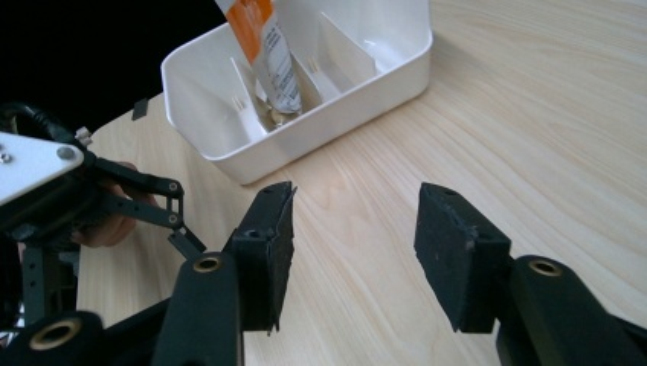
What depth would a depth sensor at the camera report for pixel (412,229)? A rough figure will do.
roughly 241 mm
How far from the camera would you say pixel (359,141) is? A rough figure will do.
roughly 311 mm
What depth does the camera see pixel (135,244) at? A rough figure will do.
roughly 322 mm
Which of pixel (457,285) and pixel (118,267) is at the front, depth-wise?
pixel (457,285)
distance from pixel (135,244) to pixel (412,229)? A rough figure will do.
roughly 263 mm
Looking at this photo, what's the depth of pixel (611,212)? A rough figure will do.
roughly 206 mm
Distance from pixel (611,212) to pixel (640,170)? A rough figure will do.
roughly 40 mm
